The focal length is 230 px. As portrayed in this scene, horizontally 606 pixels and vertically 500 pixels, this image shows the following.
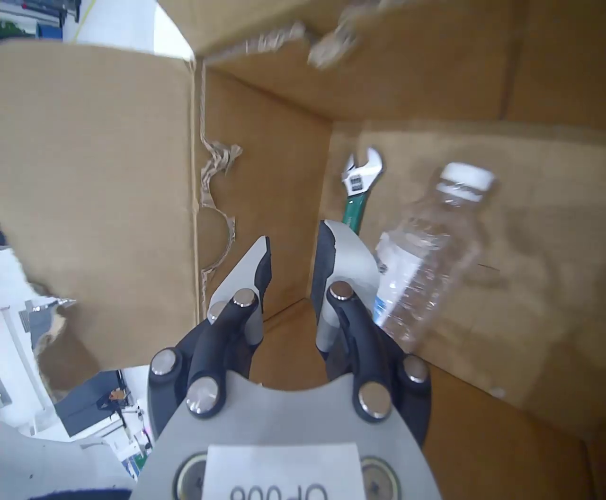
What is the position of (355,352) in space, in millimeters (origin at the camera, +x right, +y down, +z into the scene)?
(17, 32, 64)

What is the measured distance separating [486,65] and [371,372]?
13.0 cm

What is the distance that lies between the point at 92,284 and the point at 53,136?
0.088m

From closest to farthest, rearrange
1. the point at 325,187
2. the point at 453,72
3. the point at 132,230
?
the point at 453,72, the point at 132,230, the point at 325,187

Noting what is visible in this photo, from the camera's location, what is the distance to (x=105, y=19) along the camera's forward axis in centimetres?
221.8

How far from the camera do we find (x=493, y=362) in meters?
0.180

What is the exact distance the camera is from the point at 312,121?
8.31 inches

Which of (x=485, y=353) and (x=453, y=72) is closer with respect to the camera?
(x=453, y=72)

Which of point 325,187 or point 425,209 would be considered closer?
point 425,209

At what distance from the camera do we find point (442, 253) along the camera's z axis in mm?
150

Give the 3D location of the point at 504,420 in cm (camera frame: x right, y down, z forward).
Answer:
(17.0, 14.4, 16.2)

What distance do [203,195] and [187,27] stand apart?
3.66 inches

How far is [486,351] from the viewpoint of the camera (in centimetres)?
18.3

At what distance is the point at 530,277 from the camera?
0.511ft

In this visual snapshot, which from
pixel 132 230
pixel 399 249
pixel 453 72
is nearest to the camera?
pixel 453 72

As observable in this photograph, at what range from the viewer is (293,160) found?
8.16 inches

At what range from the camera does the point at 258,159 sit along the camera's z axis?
178mm

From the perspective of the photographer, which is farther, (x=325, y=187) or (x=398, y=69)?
(x=325, y=187)

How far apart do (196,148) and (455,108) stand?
175 mm

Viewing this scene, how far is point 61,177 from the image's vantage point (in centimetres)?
11.2

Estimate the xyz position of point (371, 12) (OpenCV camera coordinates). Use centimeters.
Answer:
(2.6, -7.8, 7.1)

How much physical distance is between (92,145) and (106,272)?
0.077 m

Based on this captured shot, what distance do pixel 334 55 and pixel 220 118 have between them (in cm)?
8.3
